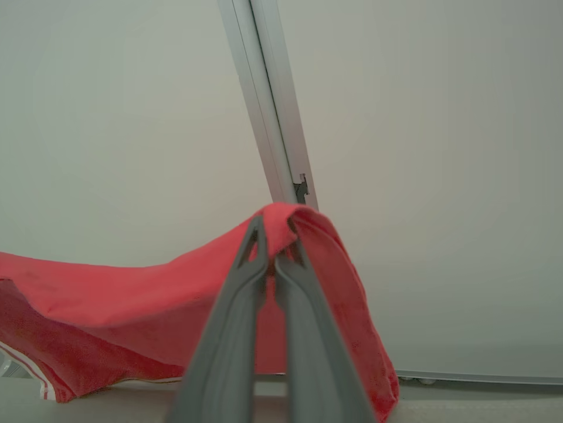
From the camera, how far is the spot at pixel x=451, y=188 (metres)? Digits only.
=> 0.400
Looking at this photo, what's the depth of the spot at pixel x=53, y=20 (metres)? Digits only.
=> 0.394
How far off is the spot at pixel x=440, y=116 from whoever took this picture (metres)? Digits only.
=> 0.363
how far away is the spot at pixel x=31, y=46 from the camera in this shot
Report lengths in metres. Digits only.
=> 0.417
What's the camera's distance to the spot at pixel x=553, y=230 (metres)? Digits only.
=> 0.398
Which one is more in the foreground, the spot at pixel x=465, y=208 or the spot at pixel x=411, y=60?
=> spot at pixel x=411, y=60
